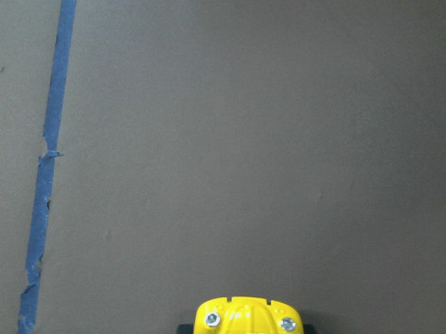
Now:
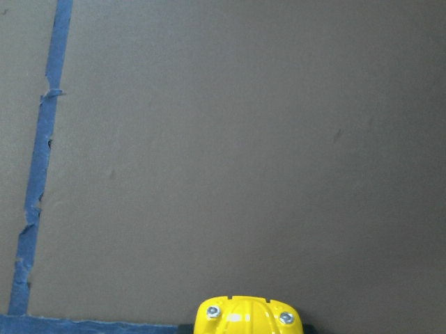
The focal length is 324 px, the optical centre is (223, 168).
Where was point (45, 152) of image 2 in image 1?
[44, 213]
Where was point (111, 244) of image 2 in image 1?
[109, 303]
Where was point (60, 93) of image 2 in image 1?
[58, 154]
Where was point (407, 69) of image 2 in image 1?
[390, 131]
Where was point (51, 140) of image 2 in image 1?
[49, 201]
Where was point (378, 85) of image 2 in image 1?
[362, 147]
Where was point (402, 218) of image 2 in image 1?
[382, 277]
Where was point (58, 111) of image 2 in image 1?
[55, 172]
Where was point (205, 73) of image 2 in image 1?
[197, 134]
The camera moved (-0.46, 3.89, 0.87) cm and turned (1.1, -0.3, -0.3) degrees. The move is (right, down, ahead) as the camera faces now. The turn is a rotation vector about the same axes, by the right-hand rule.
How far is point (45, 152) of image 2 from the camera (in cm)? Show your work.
In image 1: (44, 213)
Lens distortion: small
Corrected for the turn = (44, 213) rotated by (-1.1, 0.3, 0.3) degrees = (45, 218)
Shift in y = 218 - 152 = 66 px
Pixels from centre = 218 - 168 = 50 px
Depth = (focal length * move down - pixels from centre * move ahead) / shift = (324 * 3.89 - 50 * 0.87) / 66 = (1260.36 - 43.5) / 66 = 1216.86 / 66 = 18.4 cm
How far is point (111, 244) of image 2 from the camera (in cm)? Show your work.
In image 1: (109, 303)
Lens distortion: small
Corrected for the turn = (109, 303) rotated by (-1.1, 0.3, 0.3) degrees = (109, 310)
Shift in y = 310 - 244 = 66 px
Pixels from centre = 310 - 168 = 142 px
Depth = (focal length * move down - pixels from centre * move ahead) / shift = (324 * 3.89 - 142 * 0.87) / 66 = (1260.36 - 123.54) / 66 = 1136.82 / 66 = 17.2 cm
